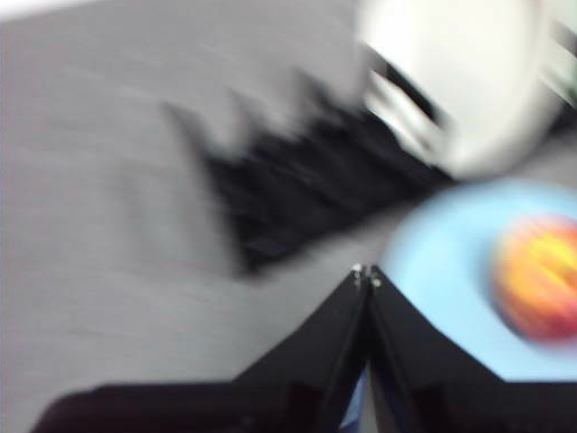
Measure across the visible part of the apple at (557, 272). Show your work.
Real size ≈ 7.1 cm
Edge pixels: (557, 218), (557, 341)
Size in pixels = 341 - 218 = 123 px
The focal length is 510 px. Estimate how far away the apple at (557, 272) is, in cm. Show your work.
Distance = focal length * real size / size in pixels = 510 * 7.1 / 123 = 29.4 cm
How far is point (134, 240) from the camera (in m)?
0.395
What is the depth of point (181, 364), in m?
0.326
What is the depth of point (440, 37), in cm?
43.0
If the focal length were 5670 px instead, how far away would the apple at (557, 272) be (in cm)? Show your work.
Distance = focal length * real size / size in pixels = 5670 * 7.1 / 123 = 327.3 cm
